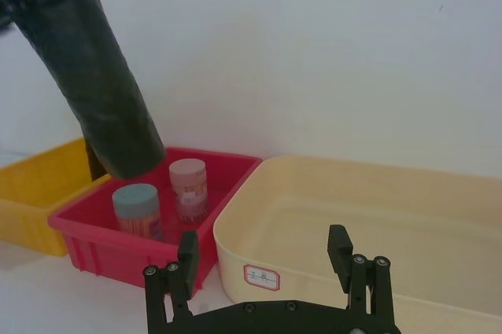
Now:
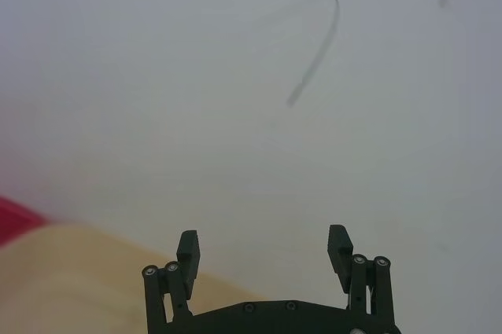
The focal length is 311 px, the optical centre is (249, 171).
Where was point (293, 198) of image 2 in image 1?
[474, 69]
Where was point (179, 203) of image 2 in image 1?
[364, 112]
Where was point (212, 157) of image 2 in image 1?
[387, 60]
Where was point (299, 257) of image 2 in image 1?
[493, 125]
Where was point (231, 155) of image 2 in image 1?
[404, 52]
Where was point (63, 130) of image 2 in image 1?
[258, 85]
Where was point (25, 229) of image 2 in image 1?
[253, 165]
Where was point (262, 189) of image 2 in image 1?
[440, 71]
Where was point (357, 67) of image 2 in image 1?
out of view
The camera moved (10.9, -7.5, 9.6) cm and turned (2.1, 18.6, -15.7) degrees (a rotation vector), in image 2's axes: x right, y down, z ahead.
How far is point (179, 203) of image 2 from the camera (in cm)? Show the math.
Match in image 1: (364, 112)
Lens distortion: small
Corrected for the turn = (364, 112) rotated by (-2.1, -18.6, 15.7) degrees = (268, 145)
Parallax in x = 268 - 179 = 89 px
Pixels from centre = 268 - 249 = 19 px
Depth = (focal length * move right - pixels from centre * move ahead) / parallax = (311 * 10.9 - 19 * 9.6) / 89 = (3389.9 - 182.4) / 89 = 3207.5 / 89 = 36.0 cm
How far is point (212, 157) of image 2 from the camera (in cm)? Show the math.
Match in image 1: (387, 60)
Lens distortion: small
Corrected for the turn = (387, 60) rotated by (-2.1, -18.6, 15.7) degrees = (299, 106)
Parallax in x = 299 - 212 = 87 px
Pixels from centre = 299 - 249 = 50 px
Depth = (focal length * move right - pixels from centre * move ahead) / parallax = (311 * 10.9 - 50 * 9.6) / 87 = (3389.9 - 480) / 87 = 2909.9 / 87 = 33.4 cm
